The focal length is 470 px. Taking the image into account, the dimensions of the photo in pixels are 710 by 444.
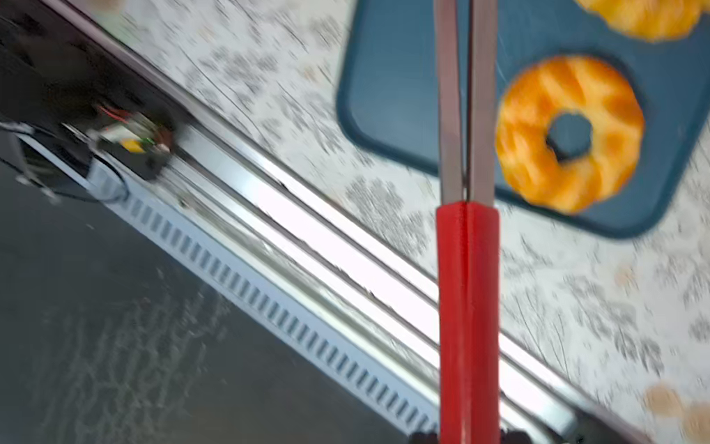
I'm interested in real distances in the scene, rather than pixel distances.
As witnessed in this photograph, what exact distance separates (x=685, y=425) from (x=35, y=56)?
58.1cm

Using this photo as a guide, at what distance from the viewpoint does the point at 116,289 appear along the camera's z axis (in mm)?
519

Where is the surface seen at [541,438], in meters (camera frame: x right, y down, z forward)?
(0.166, 0.177, 0.395)

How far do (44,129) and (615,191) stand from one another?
0.470 meters

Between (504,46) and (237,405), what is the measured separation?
39.7 centimetres

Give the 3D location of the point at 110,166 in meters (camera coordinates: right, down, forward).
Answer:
(-0.213, -0.049, 0.482)

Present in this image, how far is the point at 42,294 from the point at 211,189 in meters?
0.222

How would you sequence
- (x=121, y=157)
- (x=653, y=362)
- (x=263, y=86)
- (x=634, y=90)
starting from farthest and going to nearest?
(x=121, y=157), (x=263, y=86), (x=653, y=362), (x=634, y=90)

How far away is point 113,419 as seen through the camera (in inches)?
21.85

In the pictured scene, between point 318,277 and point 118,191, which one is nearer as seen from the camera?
point 318,277

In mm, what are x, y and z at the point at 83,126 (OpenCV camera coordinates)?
(-225, -79, 462)

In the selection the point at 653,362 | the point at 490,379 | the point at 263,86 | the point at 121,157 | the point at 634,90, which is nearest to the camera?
the point at 490,379

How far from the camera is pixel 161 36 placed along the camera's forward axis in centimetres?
44.8

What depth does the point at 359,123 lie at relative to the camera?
394 millimetres

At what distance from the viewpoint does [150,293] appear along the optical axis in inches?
19.89

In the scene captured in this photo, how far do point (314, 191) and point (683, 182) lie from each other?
30.3 cm

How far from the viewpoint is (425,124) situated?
372mm

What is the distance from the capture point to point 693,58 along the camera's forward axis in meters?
0.290

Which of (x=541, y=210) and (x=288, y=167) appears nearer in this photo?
(x=541, y=210)

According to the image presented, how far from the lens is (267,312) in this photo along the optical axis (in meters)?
0.464

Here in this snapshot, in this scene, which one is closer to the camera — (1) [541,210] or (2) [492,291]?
(2) [492,291]

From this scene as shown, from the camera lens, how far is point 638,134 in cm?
29.2

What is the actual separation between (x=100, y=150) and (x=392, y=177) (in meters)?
0.260
